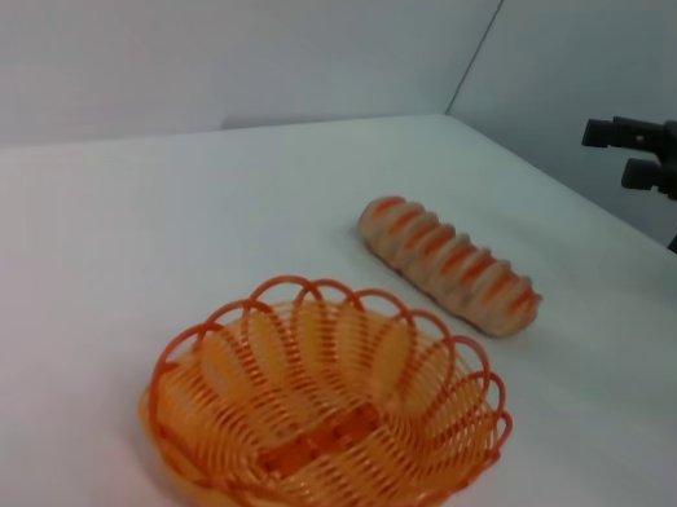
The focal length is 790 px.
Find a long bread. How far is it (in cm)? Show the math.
Pixel: (449, 264)
Edges: (363, 212), (531, 322)
Span in pixels = sqrt((531 - 363)**2 + (322 - 212)**2) = 201 px
Physical span ~ 13.9 cm
Distance from the camera = focal length * physical span / span in pixels = 790 * 13.9 / 201 = 54.6 cm
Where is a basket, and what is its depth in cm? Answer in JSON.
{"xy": [325, 417], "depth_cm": 37.0}
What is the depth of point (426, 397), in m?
0.41
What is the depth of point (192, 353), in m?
0.33
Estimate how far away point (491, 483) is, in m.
0.40
